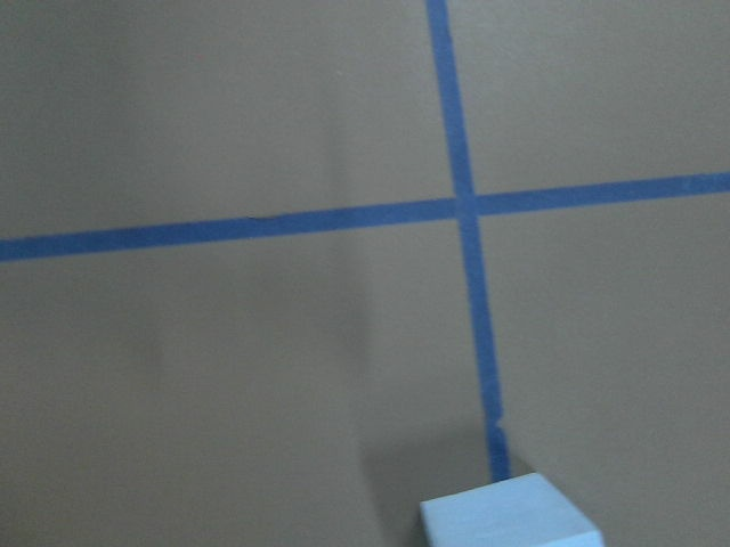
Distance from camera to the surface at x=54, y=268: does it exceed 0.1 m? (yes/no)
Yes.

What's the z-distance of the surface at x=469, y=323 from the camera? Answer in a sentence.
The picture puts the surface at x=469, y=323 at a depth of 0.257 m.

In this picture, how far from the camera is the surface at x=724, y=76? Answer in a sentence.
The estimated depth of the surface at x=724, y=76 from the camera is 0.257 m.

